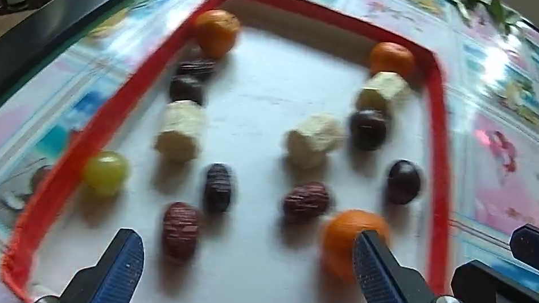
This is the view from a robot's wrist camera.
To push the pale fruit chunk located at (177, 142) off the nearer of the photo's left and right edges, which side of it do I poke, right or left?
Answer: right
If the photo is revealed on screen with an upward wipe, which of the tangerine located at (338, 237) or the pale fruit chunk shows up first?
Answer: the tangerine
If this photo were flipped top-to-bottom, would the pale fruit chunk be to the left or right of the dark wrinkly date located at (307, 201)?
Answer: left
